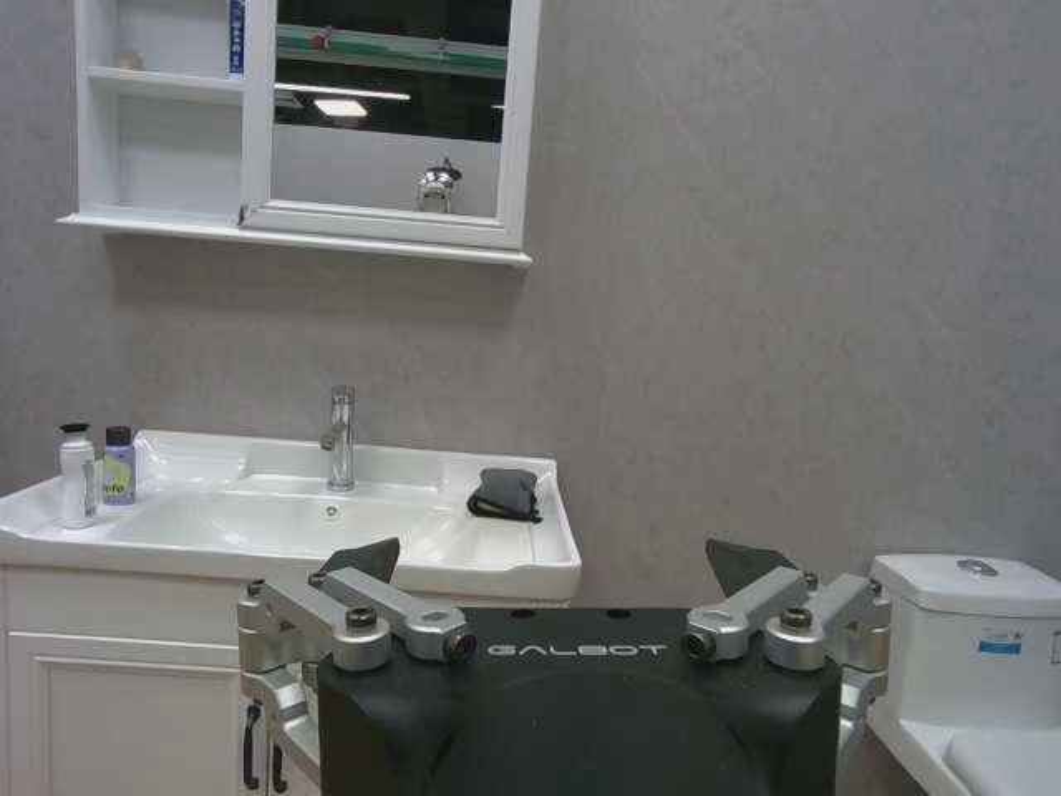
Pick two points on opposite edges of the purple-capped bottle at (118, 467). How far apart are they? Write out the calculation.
Real span ≈ 12.5 cm
Opposite edges: (118, 427), (118, 504)
Span in the image = 504 − 427 = 77 px
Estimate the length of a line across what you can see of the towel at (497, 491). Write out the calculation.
Real span ≈ 10.9 cm
Opposite edges: (474, 489), (535, 496)
Span in the image = √((535 − 474)² + (496 − 489)²) = 61 px
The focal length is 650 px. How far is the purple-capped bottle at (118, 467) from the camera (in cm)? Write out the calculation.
Distance = focal length × real span / span in the image = 650 × 12.5 / 77 = 105.5 cm
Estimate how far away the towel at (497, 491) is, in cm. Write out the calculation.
Distance = focal length × real span / span in the image = 650 × 10.9 / 61 = 116.1 cm
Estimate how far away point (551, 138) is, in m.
1.184
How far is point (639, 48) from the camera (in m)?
1.166
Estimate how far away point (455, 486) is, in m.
1.226
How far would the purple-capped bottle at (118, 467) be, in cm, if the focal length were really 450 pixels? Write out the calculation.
Distance = focal length × real span / span in the image = 450 × 12.5 / 77 = 73.1 cm
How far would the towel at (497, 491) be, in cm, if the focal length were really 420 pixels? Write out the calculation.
Distance = focal length × real span / span in the image = 420 × 10.9 / 61 = 75.0 cm
